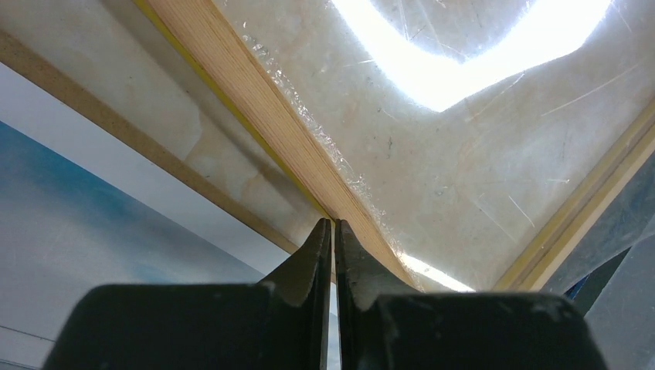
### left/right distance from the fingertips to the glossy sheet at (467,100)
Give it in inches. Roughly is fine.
3 right

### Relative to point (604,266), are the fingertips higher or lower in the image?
higher

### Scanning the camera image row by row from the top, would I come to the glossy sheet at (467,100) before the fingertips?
yes

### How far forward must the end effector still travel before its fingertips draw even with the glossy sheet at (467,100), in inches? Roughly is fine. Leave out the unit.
3

